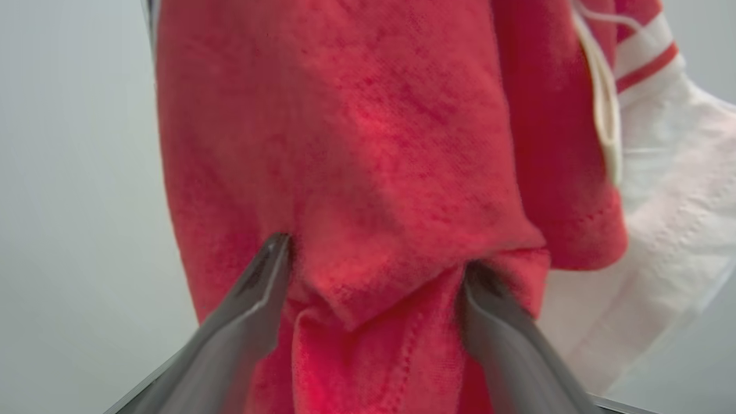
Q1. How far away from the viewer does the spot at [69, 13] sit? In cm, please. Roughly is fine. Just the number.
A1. 45

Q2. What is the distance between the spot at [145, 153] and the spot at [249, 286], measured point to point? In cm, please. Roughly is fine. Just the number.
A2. 59

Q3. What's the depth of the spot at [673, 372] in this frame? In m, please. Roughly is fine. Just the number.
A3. 0.55

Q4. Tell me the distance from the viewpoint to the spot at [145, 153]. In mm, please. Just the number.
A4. 579

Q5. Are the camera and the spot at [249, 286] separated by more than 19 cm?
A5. Nope

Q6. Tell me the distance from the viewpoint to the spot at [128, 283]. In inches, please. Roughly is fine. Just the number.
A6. 23

